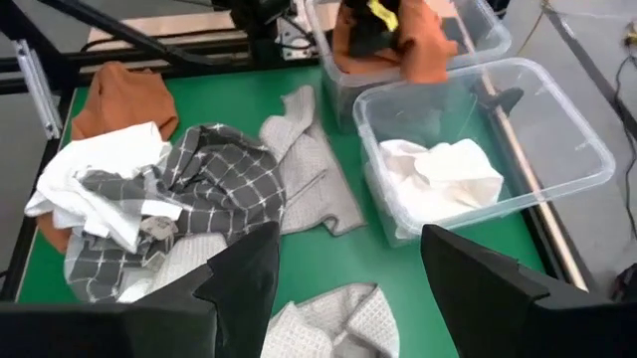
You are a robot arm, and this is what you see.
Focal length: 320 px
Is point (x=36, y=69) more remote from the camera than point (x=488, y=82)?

yes

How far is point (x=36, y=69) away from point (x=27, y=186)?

19.0 centimeters

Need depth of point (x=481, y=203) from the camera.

38.1 centimeters

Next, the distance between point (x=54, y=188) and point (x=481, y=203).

52.2 centimeters

